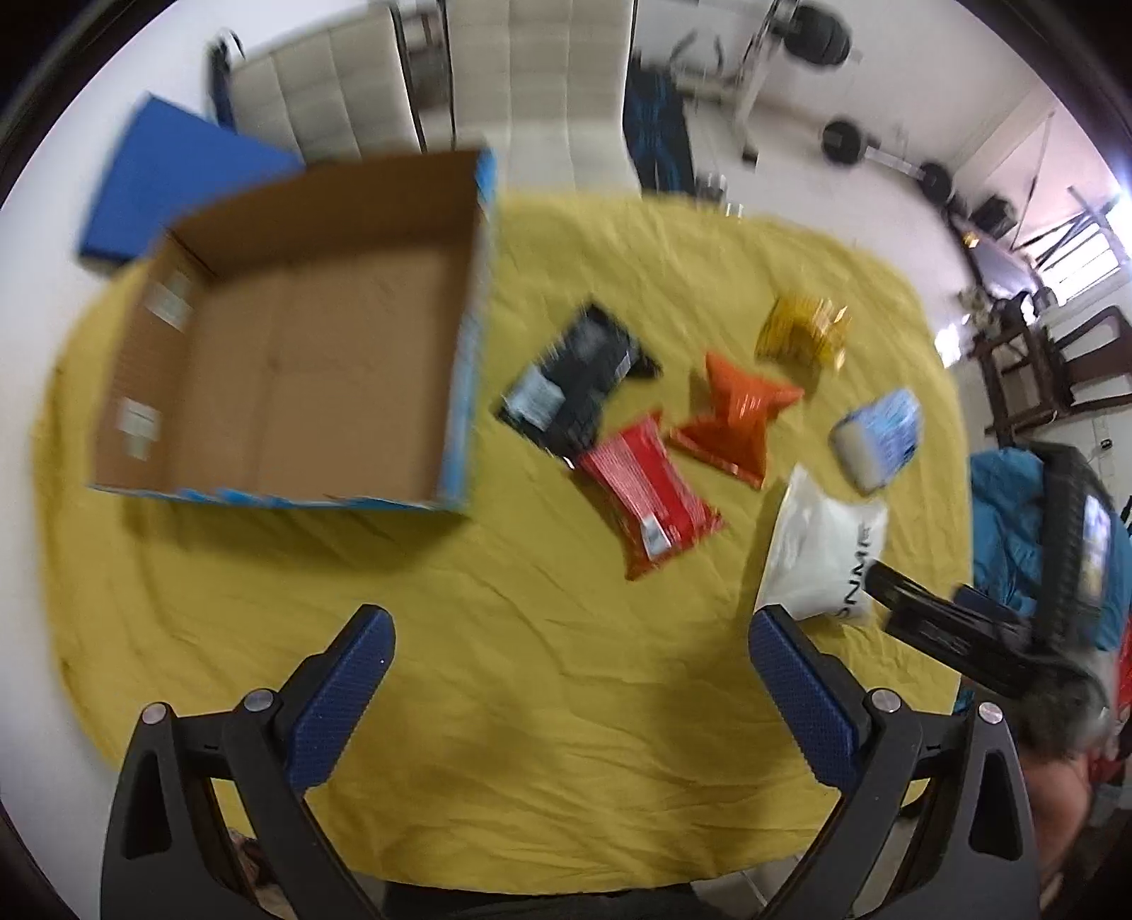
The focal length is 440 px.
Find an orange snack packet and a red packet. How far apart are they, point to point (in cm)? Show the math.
Orange snack packet: pixel (729, 439), depth ~ 31.4 cm
Red packet: pixel (662, 515), depth ~ 30.1 cm
Offset in the image plane ~ 7.9 cm
Depth offset = 31.4 - 30.1 = 1.3 cm
Distance = sqrt(offset in the image plane**2 + depth offset**2) = sqrt(7.9**2 + 1.3**2) = 8.0 cm
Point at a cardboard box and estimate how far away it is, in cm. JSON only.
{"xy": [301, 352], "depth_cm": 30.3}
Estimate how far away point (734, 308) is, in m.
0.346
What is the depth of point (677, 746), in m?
0.281
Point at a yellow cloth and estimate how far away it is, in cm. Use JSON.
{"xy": [567, 726], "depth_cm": 27.8}
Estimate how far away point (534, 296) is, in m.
0.329
